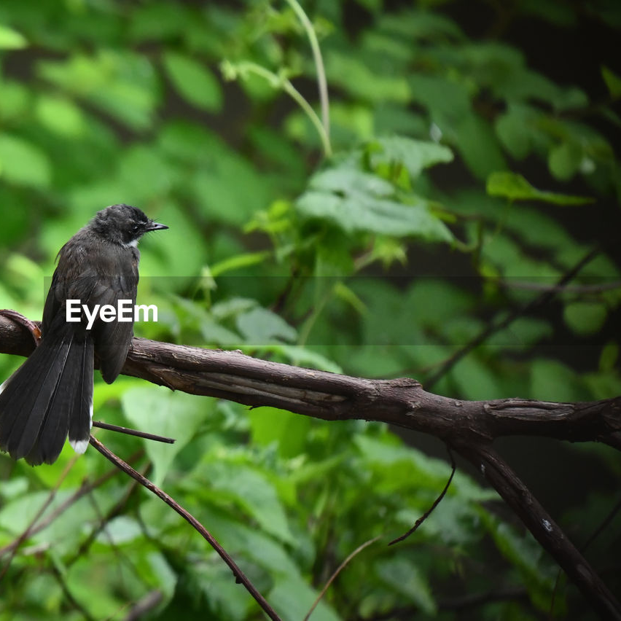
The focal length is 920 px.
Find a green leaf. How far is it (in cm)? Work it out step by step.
Pixel: (373, 216)
Edge pixels: (297, 202), (452, 234)
Size in pixels = √((452 - 297)² + (234 - 202)²) = 158 px
Physical size ≈ 10.8 cm
Distance = focal length · physical size / size in pixels = 920 · 10.8 / 158 = 62.9 cm
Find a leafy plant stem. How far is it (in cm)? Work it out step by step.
Pixel: (294, 95)
Edge pixels: (243, 62), (332, 149)
Size in pixels = √((332 - 243)² + (149 - 62)²) = 124 px
Physical size ≈ 9.6 cm
Distance = focal length · physical size / size in pixels = 920 · 9.6 / 124 = 71.2 cm
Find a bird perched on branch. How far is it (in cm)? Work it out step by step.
Pixel: (73, 340)
Edge pixels: (25, 460), (130, 206)
Size in pixels = √((130 - 25)² + (460 - 206)²) = 275 px
Physical size ≈ 14.8 cm
Distance = focal length · physical size / size in pixels = 920 · 14.8 / 275 = 49.5 cm
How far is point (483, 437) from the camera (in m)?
0.442
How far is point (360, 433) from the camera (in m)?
0.701
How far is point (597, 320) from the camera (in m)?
0.727
